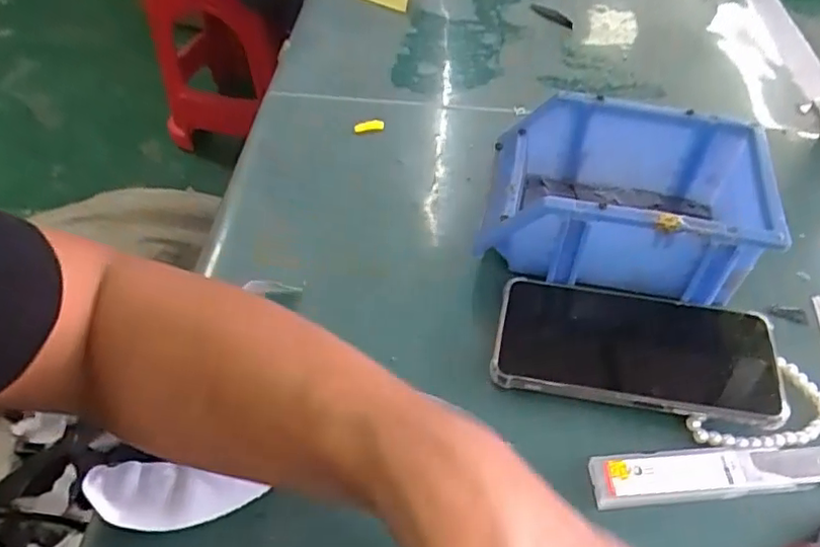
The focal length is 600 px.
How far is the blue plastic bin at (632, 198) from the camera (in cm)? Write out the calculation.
Endpoints: (490, 190), (790, 236)
Physical size ≈ 20.8 cm
Size in pixels = √((790 - 490)² + (236 - 190)²) = 304 px
Distance = focal length · physical size / size in pixels = 600 · 20.8 / 304 = 41.1 cm
